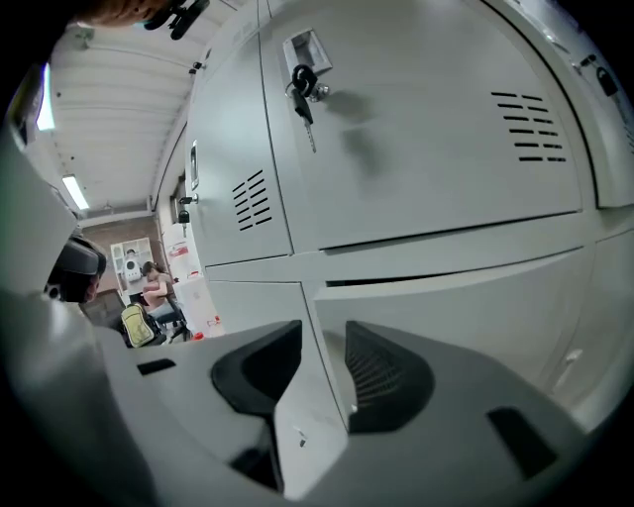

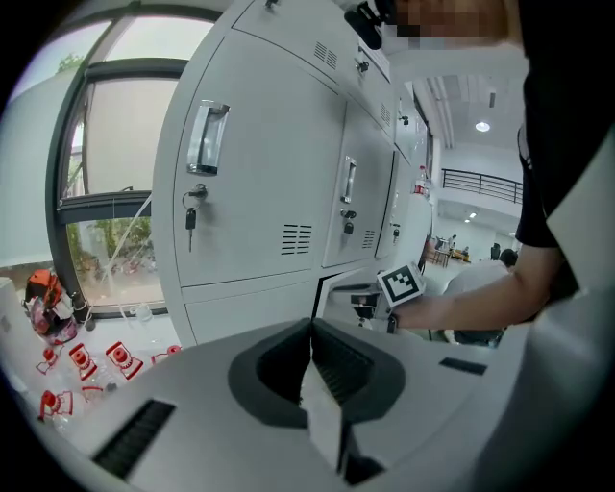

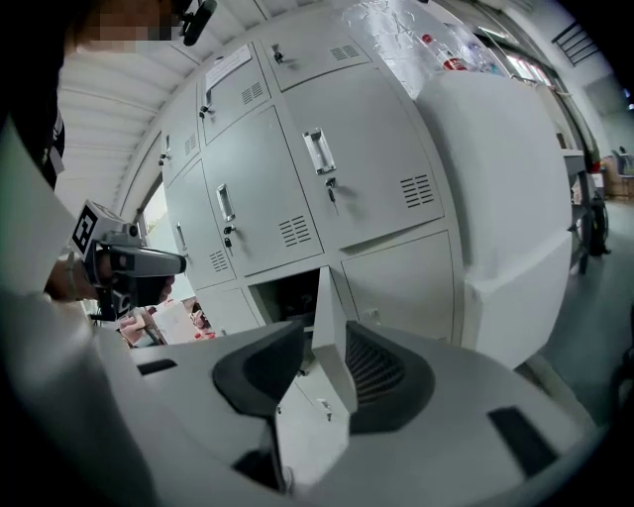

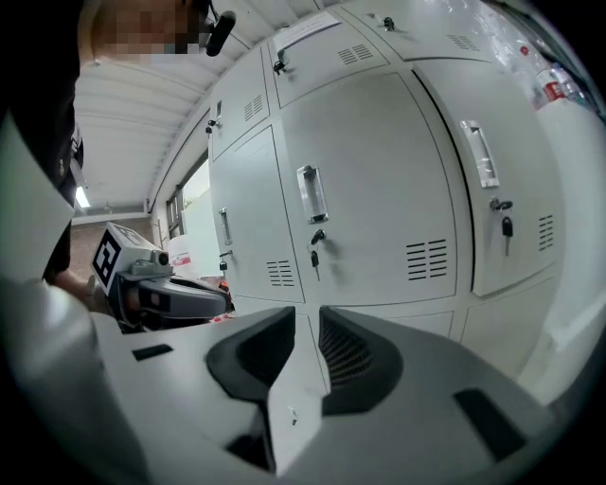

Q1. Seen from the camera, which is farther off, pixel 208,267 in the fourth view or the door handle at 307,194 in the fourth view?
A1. pixel 208,267 in the fourth view

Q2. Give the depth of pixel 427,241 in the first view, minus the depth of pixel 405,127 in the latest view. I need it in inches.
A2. -3.1 in

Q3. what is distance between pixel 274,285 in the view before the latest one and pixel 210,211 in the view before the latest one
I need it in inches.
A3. 12.7 in

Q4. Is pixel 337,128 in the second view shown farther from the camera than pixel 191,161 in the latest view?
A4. nope

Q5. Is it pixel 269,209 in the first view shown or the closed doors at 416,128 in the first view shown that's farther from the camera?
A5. pixel 269,209 in the first view shown

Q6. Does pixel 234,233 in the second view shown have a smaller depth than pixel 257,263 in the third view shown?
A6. yep

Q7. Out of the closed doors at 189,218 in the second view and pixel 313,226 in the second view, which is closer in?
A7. the closed doors at 189,218 in the second view

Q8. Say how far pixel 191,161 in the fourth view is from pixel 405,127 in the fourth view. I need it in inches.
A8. 109.2 in

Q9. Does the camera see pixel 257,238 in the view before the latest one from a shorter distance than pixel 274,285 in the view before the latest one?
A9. yep

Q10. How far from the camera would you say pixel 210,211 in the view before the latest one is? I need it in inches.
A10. 15.9 in

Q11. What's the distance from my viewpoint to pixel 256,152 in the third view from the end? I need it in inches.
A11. 7.8 in

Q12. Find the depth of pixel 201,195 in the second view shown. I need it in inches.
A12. 6.6 in

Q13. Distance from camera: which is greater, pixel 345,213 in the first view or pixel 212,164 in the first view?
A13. pixel 212,164 in the first view

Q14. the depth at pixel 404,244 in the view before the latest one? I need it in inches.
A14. 12.2 in

